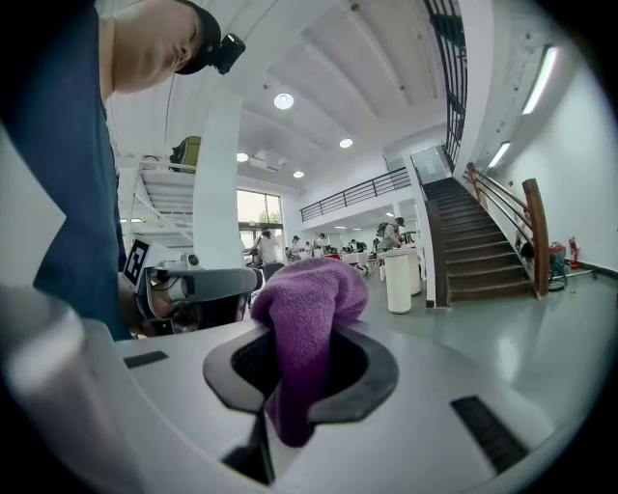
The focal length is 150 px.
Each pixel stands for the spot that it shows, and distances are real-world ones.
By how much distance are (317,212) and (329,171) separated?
233.6 cm

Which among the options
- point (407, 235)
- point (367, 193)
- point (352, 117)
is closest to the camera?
point (407, 235)

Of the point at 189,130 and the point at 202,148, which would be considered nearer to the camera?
the point at 202,148

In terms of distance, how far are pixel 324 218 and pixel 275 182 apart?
3.206 metres

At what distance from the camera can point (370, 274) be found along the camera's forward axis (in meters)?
4.280

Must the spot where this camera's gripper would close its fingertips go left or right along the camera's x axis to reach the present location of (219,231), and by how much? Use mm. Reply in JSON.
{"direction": "left", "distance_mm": 487}

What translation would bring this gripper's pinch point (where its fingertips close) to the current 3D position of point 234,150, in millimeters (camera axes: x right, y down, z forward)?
(-499, -699, 744)

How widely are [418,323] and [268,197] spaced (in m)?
7.996

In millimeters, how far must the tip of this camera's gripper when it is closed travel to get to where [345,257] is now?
5046

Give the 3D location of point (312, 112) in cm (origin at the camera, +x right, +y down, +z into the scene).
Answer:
(18.1, -449.3, 401.5)

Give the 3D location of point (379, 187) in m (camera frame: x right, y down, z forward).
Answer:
(3.078, -2.344, 5.577)

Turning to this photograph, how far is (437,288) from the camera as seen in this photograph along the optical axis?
1.345 meters

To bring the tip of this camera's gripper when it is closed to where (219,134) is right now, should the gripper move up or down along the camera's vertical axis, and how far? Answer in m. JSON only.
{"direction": "up", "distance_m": 0.806}

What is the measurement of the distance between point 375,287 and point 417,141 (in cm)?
635.3

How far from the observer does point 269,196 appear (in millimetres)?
7726

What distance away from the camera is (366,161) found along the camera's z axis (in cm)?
587.1

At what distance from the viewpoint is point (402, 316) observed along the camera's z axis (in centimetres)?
140.7

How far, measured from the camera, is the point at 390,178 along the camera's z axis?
5.301 m

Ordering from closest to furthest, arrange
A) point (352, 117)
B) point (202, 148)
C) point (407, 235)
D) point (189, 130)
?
point (202, 148) → point (189, 130) → point (407, 235) → point (352, 117)

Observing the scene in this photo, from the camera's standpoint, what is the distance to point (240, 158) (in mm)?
4945

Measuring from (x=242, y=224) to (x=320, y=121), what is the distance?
5.415m

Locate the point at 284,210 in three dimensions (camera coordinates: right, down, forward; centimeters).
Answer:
(-127.4, -180.5, 799.6)

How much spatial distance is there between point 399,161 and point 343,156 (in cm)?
280.2

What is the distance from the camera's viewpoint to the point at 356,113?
420.6cm

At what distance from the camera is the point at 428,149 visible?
488.0 cm

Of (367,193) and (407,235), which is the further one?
(367,193)

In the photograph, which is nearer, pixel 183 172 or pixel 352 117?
pixel 183 172
